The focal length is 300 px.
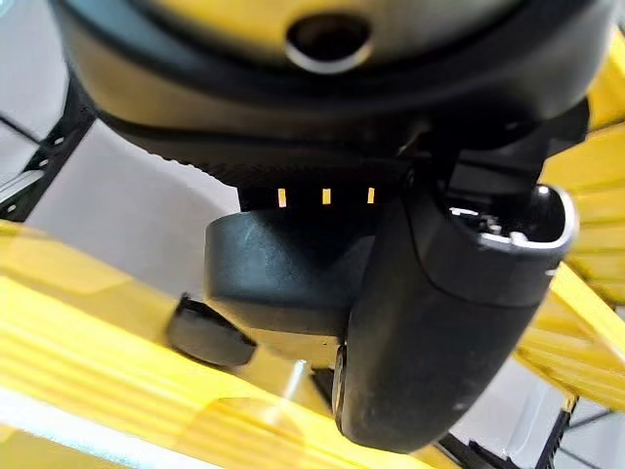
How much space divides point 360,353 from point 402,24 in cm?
7.7

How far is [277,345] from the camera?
0.395 ft

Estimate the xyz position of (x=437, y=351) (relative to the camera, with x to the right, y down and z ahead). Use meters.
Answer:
(0.027, 0.026, 0.072)

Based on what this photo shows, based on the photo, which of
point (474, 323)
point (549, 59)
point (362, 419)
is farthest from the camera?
point (362, 419)

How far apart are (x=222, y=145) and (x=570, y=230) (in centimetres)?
7.4

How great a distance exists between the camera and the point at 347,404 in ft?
0.320

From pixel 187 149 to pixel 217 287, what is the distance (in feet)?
0.168

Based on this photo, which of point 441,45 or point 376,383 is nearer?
point 441,45

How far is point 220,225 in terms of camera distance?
0.097 meters

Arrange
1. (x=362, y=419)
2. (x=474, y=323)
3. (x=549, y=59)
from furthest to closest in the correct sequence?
(x=362, y=419), (x=474, y=323), (x=549, y=59)

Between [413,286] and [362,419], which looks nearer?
[413,286]

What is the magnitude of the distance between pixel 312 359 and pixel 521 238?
10.6cm

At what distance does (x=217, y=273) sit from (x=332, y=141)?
0.212 feet

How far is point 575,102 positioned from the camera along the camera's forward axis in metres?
0.055

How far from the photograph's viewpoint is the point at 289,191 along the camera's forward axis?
0.324 ft

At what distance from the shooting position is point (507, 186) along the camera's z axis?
6.2 centimetres

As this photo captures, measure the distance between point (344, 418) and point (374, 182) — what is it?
79 millimetres

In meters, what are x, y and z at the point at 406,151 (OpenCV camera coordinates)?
(0.017, -0.020, 0.062)

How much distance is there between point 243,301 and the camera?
0.320 feet

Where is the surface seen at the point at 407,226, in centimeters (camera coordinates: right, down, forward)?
(1.8, -0.5, 6.6)

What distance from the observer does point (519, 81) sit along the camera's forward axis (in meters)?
0.048

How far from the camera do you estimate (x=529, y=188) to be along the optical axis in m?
0.063

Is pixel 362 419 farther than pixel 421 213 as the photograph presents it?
Yes
